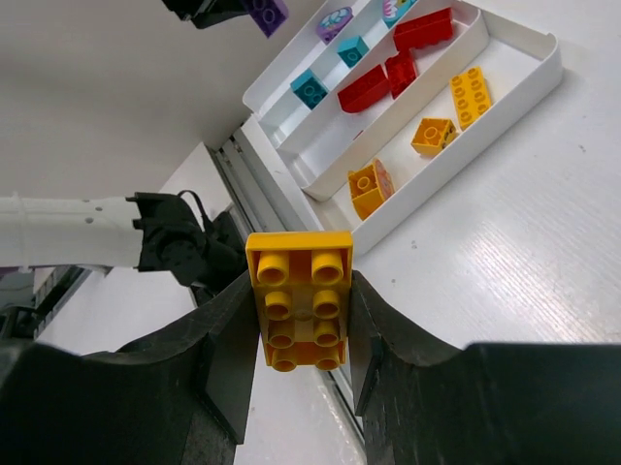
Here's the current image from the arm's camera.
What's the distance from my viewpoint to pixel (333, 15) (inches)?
21.3 inches.

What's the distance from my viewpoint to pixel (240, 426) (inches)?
4.1 inches.

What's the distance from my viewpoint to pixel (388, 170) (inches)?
16.5 inches.

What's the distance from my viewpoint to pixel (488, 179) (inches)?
13.7 inches.

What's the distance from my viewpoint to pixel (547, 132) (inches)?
13.1 inches.

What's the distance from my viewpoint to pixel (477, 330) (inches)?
12.1 inches.

